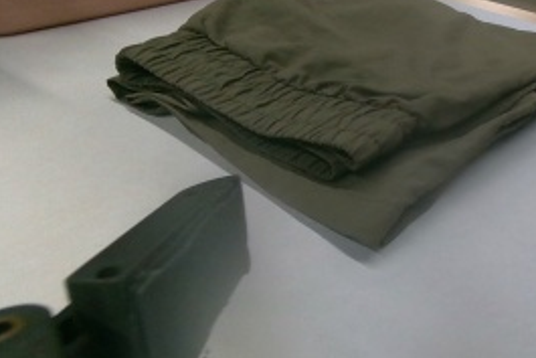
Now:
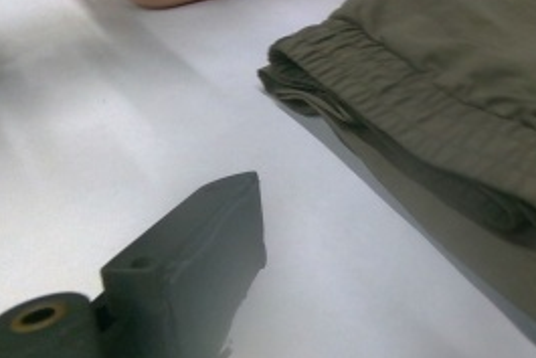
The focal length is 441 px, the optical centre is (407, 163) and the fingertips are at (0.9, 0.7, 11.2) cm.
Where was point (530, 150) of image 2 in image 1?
[348, 115]
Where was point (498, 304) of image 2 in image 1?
[323, 235]
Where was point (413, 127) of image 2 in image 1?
[252, 110]
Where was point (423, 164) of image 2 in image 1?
[260, 138]
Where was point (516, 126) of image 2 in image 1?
[340, 101]
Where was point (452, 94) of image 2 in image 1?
[288, 83]
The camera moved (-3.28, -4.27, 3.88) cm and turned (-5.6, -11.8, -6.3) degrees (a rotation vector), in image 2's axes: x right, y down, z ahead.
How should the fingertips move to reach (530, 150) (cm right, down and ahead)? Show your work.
In image 1: (348, 115)
Lens distortion: small
Without the rotation = (348, 115) rotated by (5.6, 11.8, 6.3) degrees = (447, 70)
Disparity in x = 447 - 530 = -83 px
Pixels from centre = 447 - 407 = 40 px
Depth = (focal length * move right - pixels from centre * move ahead) / disparity = (441 * (-3.28) - 40 * 3.88) / (-83) = (-1446.48 - 155.2) / (-83) = -1601.68 / (-83) = 19.3 cm
Right of the camera = (x - centre x) * depth / focal length = (530 - 407) * 19.3 / 441 = 5.4 cm
Down from the camera = (y - centre y) * depth / focal length = (150 - 163) * 19.3 / 441 = -0.6 cm
Offset = (right, down, depth) - fingertips = (5.4, -0.6, 19.3) - (0.9, 0.7, 11.2) = (4.5, -1.3, 8.1) cm
Between the fingers? no
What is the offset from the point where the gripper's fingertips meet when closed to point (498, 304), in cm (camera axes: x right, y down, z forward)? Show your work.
In image 1: (323, 235)
Lens distortion: small
Without the rotation = (323, 235) rotated by (5.6, 11.8, 6.3) degrees = (410, 186)
Disparity in y = 186 - 304 = -118 px
Pixels from centre = 186 - 163 = 23 px
Depth = (focal length * move down - pixels from centre * move ahead) / disparity = (441 * (-4.27) - 23 * 3.88) / (-118) = (-1883.07 - 89.24) / (-118) = -1972.31 / (-118) = 16.7 cm
Right of the camera = (x - centre x) * depth / focal length = (498 - 407) * 16.7 / 441 = 3.4 cm
Down from the camera = (y - centre y) * depth / focal length = (304 - 163) * 16.7 / 441 = 5.3 cm
Offset = (right, down, depth) - fingertips = (3.4, 5.3, 16.7) - (0.9, 0.7, 11.2) = (2.5, 4.6, 5.5) cm
Between the fingers? no
